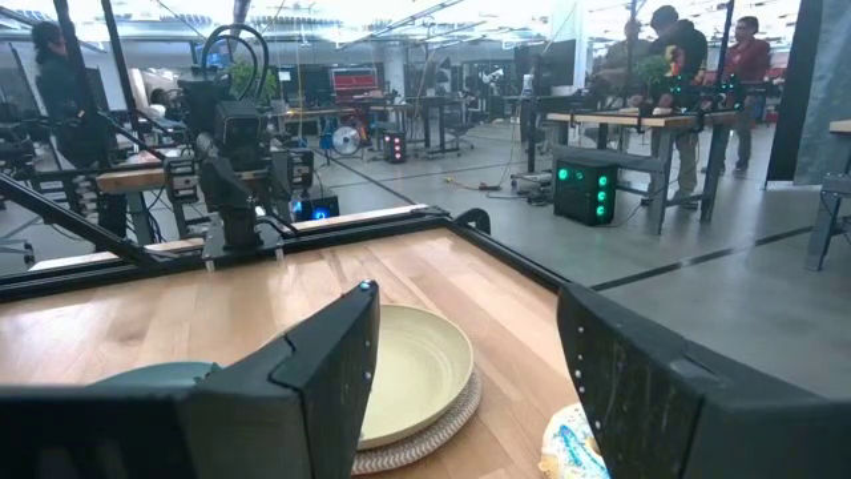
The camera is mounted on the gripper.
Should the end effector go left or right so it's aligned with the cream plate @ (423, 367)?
Left
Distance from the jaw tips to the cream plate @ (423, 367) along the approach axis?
9 inches
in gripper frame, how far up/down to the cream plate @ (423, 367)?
Down: 8 inches
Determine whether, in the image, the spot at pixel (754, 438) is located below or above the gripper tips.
Below
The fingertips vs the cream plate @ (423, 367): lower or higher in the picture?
Higher
